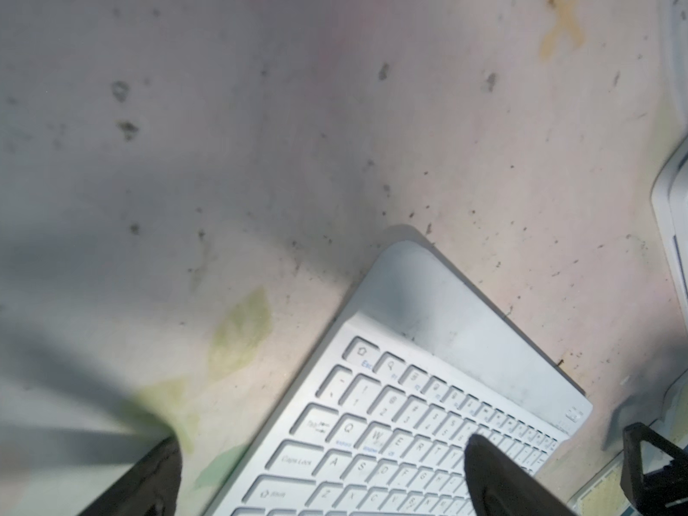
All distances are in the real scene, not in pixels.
Based on this photo, what's the distance between the spot at column 201, row 327 and the spot at column 532, row 359? Reply in plain English.
Answer:
Around 17.6 centimeters, point to point.
Out of the spot at column 362, row 230 and the spot at column 108, row 302, which one is the farther away? Reply in plain English.
Answer:
The spot at column 362, row 230 is more distant.
For my depth test, please say which of the spot at column 532, row 359 and the spot at column 546, row 249 is the farther object. Reply in plain English.
Answer:
The spot at column 532, row 359 is farther.
Give the depth of the spot at column 201, row 327 relative to the camera. Reply in plain English.
Answer:
Approximately 7.7 centimeters.
From the camera's point of view, how much farther is the spot at column 578, row 334 than the spot at column 374, row 466? Reply in plain English.
Answer:
About 4.2 centimeters further away.
